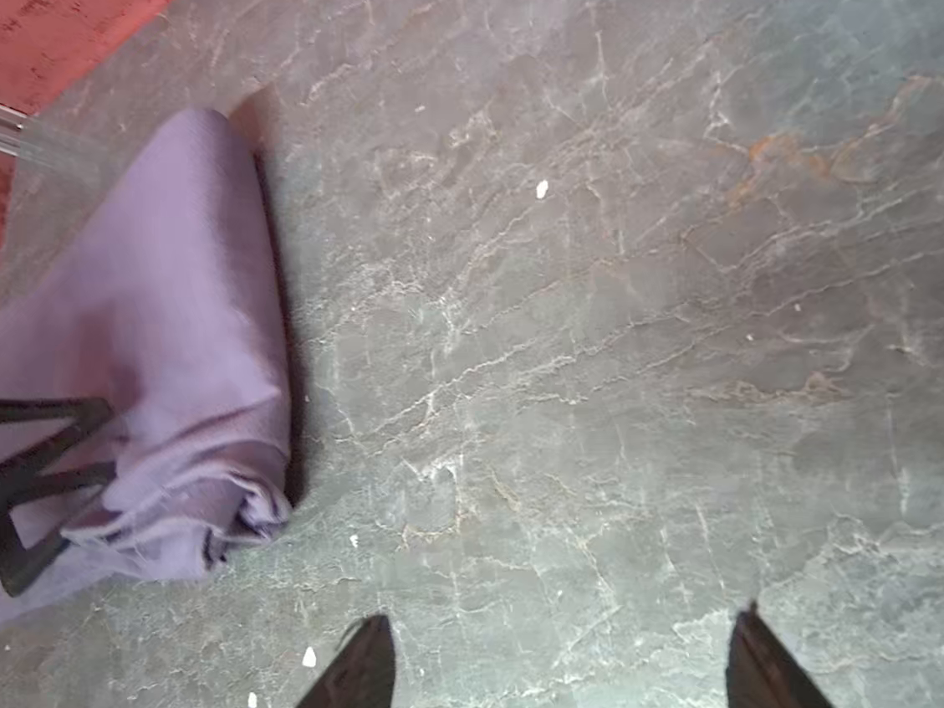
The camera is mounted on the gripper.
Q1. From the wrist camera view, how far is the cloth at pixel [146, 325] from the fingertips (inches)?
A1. 15.4

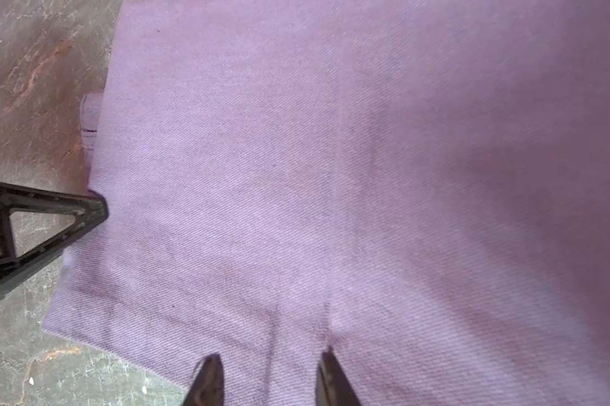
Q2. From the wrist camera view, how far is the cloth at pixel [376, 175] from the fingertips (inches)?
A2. 3.9

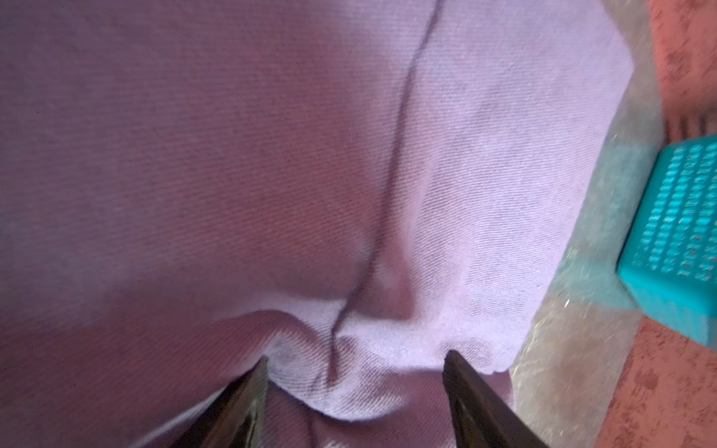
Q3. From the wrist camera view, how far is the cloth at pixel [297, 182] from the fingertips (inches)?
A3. 2.7

